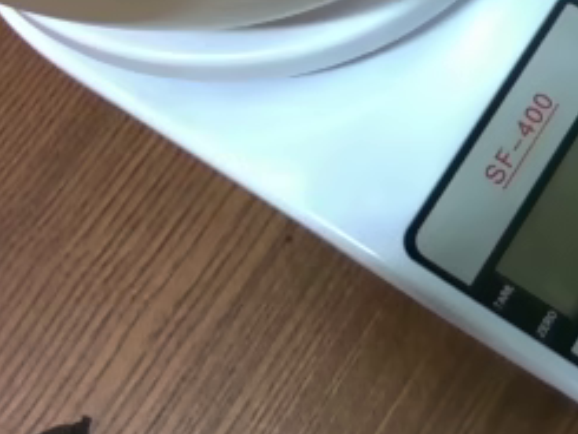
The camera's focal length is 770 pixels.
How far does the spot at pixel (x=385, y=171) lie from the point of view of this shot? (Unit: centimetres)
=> about 16.1 cm
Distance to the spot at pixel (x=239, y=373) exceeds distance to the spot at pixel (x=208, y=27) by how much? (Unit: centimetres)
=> about 5.0 cm
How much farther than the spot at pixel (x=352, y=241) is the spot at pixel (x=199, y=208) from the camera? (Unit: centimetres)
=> about 3.4 cm
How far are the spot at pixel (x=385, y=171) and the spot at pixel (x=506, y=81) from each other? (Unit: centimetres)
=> about 3.2 cm
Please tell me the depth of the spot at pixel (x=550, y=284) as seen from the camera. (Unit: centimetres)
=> about 15.2 cm
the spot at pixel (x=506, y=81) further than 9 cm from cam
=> yes
